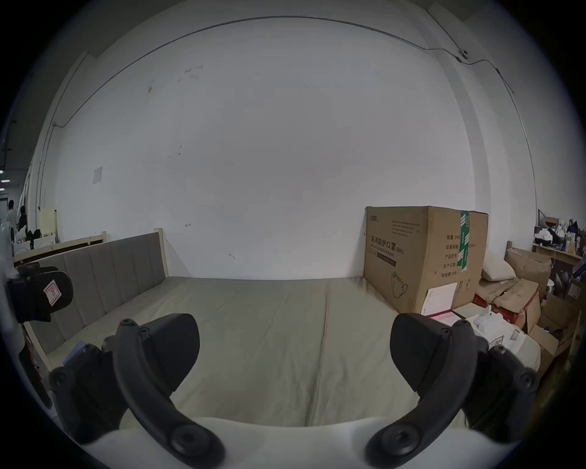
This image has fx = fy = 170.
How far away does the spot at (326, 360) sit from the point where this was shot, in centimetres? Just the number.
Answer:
44.6
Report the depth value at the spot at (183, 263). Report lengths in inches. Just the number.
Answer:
44.5
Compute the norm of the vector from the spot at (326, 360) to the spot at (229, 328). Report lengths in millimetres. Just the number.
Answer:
391
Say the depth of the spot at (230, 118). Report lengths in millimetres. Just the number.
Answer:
1009
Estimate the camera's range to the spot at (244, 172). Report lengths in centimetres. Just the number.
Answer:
106.9
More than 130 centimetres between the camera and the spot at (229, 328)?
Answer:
no
